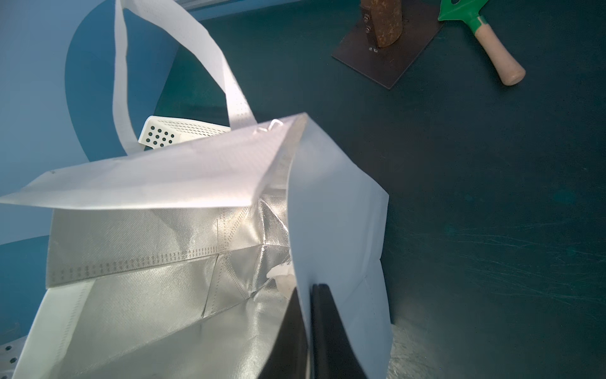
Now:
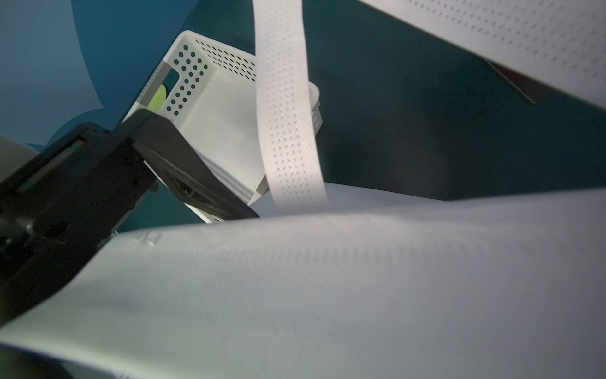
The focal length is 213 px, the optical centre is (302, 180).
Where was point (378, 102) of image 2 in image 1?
hidden
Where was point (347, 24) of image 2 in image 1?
[258, 74]
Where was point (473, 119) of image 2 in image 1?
[350, 115]
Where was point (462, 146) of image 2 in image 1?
[346, 137]
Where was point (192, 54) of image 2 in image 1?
[159, 130]
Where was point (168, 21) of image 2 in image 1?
[140, 113]
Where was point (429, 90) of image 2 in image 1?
[318, 104]
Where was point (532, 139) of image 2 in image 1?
[390, 116]
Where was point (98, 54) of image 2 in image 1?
[94, 155]
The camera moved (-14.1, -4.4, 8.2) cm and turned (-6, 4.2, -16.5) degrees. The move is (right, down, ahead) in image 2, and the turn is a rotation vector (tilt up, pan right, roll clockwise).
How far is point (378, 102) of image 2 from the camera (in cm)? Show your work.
Same point in image 1: hidden, so can't triangulate
Estimated depth: about 32.6 cm
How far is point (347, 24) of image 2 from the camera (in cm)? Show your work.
Same point in image 1: (258, 74)
Lens distortion: small, but non-square pixels can throw off triangulation
Estimated depth: about 37.6 cm
